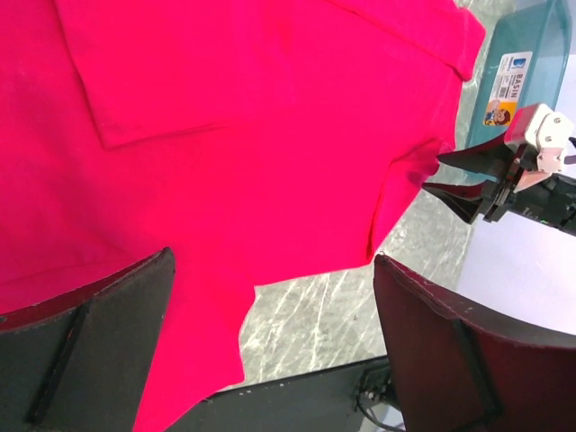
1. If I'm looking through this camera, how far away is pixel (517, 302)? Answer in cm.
75.4
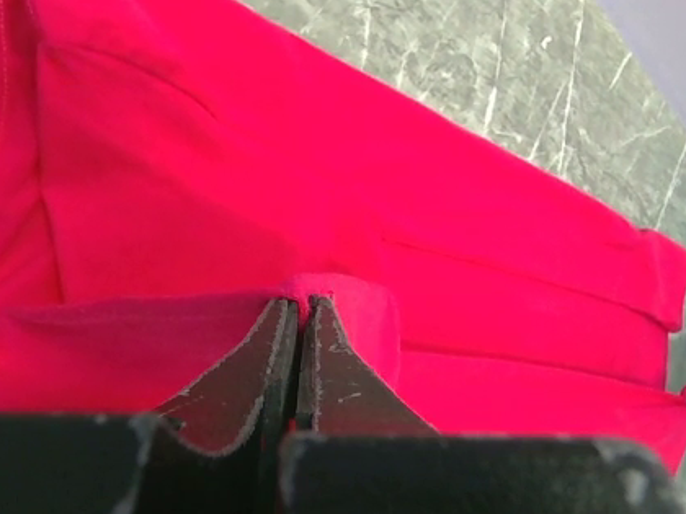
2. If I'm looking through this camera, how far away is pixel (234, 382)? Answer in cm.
9.3
